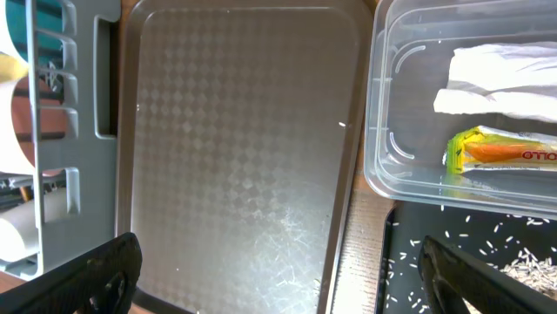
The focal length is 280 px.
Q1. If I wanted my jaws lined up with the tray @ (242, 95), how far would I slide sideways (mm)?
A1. 39 left

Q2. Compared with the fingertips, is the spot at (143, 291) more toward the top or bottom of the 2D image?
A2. bottom

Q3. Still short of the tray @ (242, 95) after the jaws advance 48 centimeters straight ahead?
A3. no

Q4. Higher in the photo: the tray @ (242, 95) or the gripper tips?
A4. the tray @ (242, 95)

